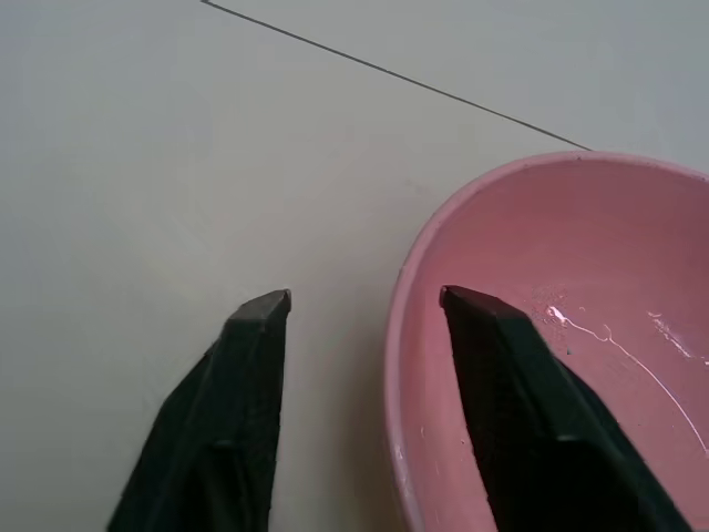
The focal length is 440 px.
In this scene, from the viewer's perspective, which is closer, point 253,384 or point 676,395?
point 253,384

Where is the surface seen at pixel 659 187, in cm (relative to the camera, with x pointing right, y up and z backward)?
(9.0, 2.3, -12.6)

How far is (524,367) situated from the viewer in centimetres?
6.5

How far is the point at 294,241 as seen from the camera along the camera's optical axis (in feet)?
0.516

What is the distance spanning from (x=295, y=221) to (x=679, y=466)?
0.150m

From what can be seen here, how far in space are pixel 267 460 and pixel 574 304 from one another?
12.0 centimetres

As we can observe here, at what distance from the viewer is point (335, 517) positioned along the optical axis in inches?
4.20

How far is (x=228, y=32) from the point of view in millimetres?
207

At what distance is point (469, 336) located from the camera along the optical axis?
84mm

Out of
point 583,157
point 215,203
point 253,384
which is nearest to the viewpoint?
point 253,384

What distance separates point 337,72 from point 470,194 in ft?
0.438

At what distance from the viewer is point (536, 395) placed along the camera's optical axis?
0.062 m

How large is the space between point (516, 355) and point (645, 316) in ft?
0.367

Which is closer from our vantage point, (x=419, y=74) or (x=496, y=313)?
(x=496, y=313)

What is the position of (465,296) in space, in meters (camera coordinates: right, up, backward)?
(0.024, -0.006, -0.091)

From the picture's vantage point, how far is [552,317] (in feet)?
0.487

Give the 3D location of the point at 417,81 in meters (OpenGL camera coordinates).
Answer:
(0.034, 0.091, -0.215)

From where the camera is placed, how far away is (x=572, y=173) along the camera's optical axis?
119mm

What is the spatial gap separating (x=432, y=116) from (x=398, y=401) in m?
0.159

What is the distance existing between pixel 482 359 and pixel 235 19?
0.209 metres

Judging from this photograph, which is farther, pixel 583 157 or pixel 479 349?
pixel 583 157

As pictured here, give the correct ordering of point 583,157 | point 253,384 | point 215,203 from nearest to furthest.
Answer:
point 253,384 → point 583,157 → point 215,203

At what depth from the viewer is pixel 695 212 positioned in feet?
0.425
